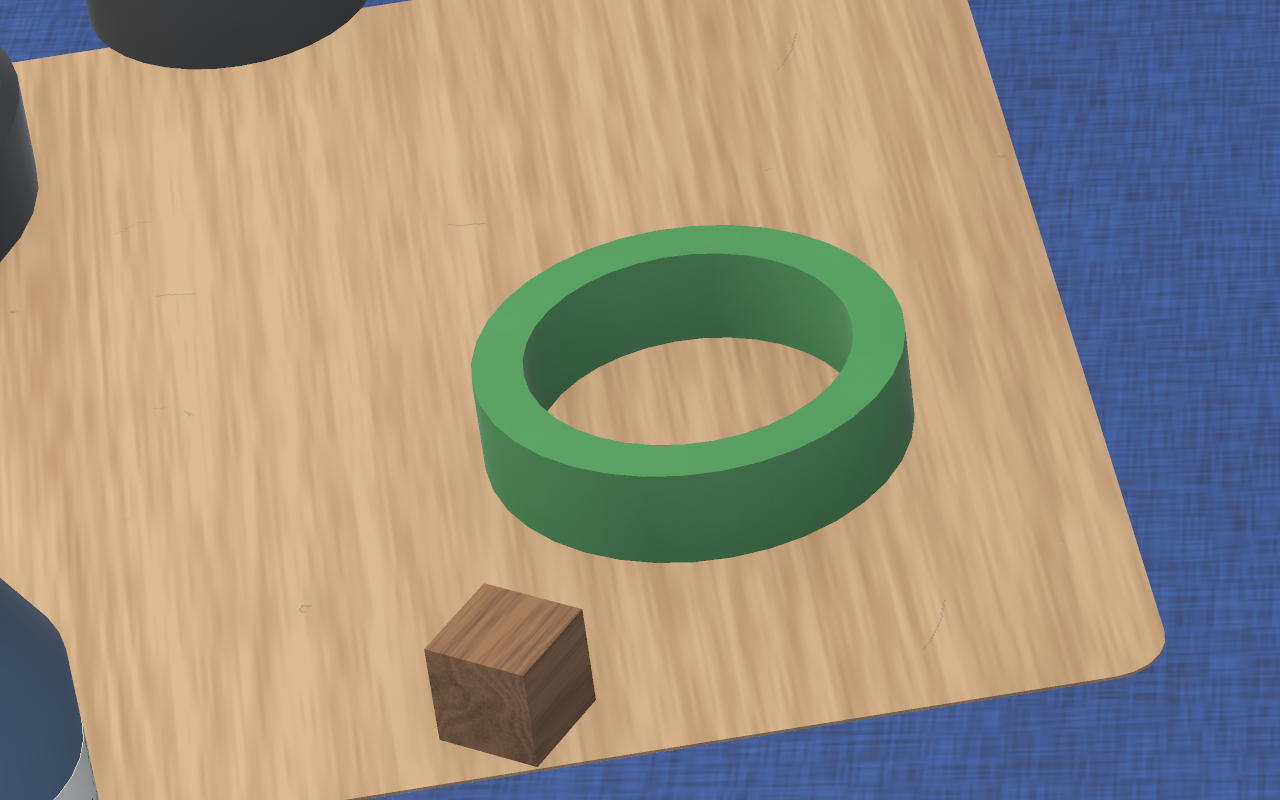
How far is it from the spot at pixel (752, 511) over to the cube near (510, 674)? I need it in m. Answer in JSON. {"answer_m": 0.09}
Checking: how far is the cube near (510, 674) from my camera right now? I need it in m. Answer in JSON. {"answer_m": 1.24}
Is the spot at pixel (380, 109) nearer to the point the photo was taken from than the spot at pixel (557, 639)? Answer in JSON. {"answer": false}
